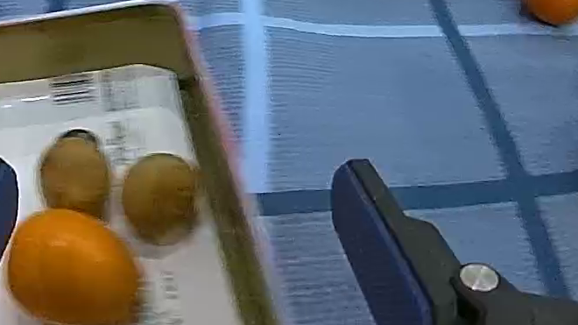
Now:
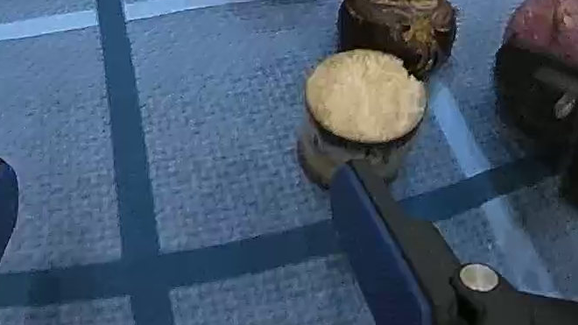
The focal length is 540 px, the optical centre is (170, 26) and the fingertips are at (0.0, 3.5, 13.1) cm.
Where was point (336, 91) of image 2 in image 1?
out of view
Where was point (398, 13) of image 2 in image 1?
out of view
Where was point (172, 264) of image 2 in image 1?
[537, 182]
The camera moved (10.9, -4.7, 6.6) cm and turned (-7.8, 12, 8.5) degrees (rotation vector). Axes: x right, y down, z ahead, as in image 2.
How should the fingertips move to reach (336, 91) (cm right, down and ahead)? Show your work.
Same point in image 1: out of view, so can't triangulate
Estimated depth ≈ 13.8 cm
Right of the camera ≈ 4.4 cm
Down from the camera ≈ 1.7 cm
Offset = (right, down, depth) - fingertips = (4.4, 1.7, 13.8) - (0.0, 3.5, 13.1) = (4.4, -1.8, 0.7) cm
Is that point where the fingertips would close? maybe
